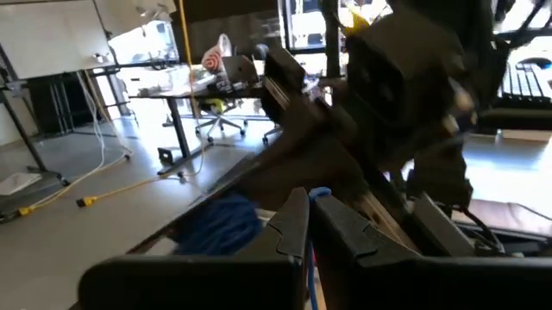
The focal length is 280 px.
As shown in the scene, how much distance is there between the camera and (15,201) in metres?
2.321

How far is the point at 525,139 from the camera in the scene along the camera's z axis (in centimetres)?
244.2

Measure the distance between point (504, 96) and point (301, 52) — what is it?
2.436 meters

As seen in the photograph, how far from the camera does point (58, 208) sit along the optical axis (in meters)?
2.292

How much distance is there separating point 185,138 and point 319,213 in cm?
298.2

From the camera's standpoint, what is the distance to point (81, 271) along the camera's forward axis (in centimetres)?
162.1

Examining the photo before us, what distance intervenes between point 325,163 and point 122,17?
4172 millimetres

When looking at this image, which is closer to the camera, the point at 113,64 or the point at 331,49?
the point at 331,49

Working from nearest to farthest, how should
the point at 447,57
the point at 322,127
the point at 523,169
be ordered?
the point at 447,57 → the point at 322,127 → the point at 523,169

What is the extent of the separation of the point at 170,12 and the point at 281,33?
137.0 centimetres

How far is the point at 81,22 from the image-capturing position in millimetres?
3330

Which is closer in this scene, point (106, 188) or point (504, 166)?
point (504, 166)

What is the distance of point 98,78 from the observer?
375.3 centimetres

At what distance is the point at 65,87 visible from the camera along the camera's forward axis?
143.35 inches

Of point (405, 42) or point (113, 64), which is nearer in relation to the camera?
point (405, 42)

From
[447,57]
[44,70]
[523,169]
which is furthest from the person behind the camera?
[44,70]

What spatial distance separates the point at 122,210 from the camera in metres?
2.176

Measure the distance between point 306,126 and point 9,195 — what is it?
10.273 ft

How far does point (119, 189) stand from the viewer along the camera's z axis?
248.5 cm

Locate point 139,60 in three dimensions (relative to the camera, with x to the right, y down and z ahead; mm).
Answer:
(-1768, -1234, 3517)

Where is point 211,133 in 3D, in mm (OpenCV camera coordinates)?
(-848, -313, 3546)

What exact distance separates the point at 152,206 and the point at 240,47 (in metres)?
1.965

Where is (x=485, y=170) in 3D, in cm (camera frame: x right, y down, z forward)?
(155.5, 9.4, 207.7)
